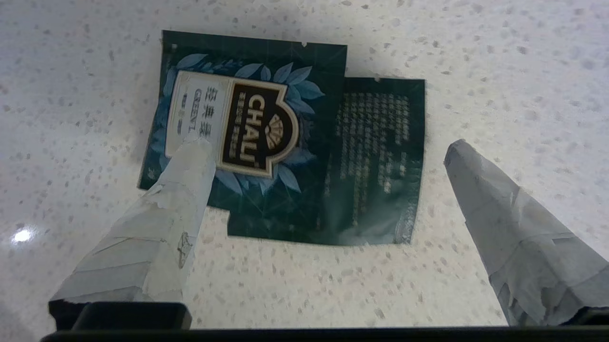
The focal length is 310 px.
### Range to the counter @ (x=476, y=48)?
12.4 centimetres

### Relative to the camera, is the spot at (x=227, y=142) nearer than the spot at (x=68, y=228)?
yes

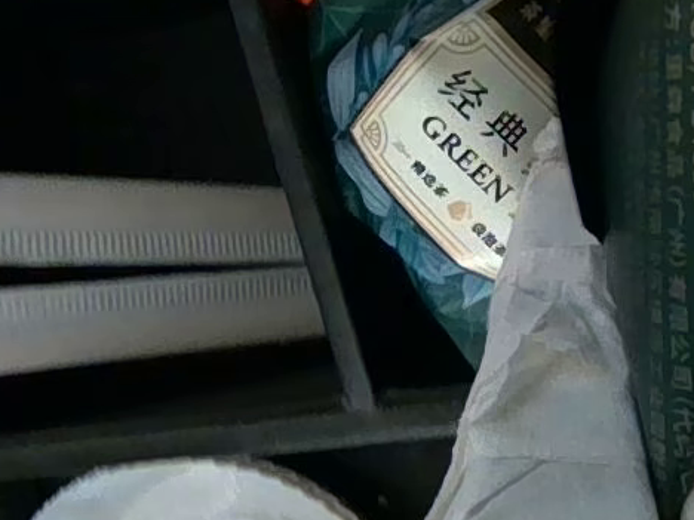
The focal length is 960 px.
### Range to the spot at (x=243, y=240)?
17.9 centimetres

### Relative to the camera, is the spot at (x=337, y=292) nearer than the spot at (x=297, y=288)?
yes

